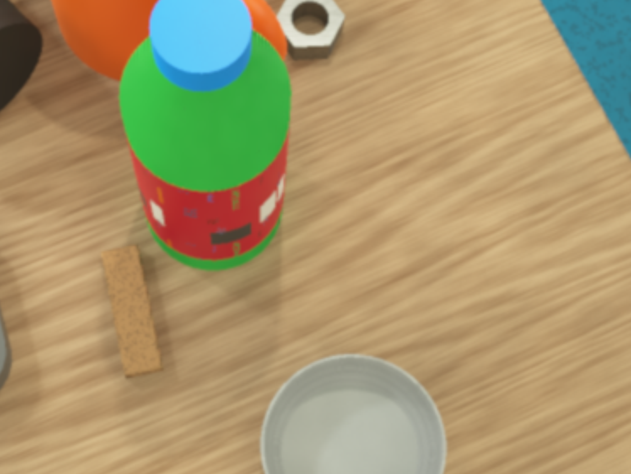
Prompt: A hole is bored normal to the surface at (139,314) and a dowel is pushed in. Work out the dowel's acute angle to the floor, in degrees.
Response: 90 degrees

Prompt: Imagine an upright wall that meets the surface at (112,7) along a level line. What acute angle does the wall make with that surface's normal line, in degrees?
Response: 90 degrees

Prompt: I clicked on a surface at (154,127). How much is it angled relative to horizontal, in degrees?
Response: 64 degrees

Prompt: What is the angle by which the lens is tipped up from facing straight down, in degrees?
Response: 18 degrees

